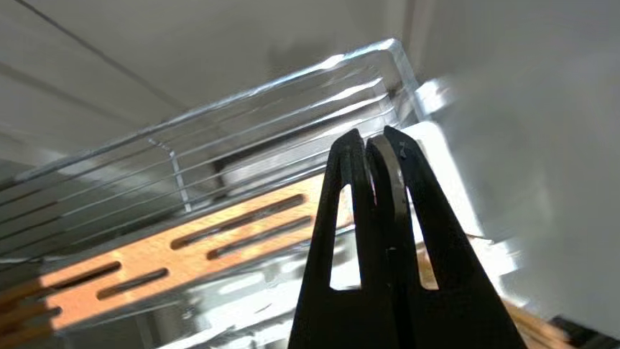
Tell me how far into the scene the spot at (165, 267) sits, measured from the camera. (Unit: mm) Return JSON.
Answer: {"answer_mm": 323}
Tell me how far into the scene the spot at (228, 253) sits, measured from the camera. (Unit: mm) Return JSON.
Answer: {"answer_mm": 319}
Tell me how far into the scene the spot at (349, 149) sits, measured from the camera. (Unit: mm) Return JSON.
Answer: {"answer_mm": 130}
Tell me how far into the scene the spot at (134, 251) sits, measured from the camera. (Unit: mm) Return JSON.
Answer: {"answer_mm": 327}
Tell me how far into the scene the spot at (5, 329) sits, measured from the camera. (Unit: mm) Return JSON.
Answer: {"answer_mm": 334}
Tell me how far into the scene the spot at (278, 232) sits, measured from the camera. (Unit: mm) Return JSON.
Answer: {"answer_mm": 316}
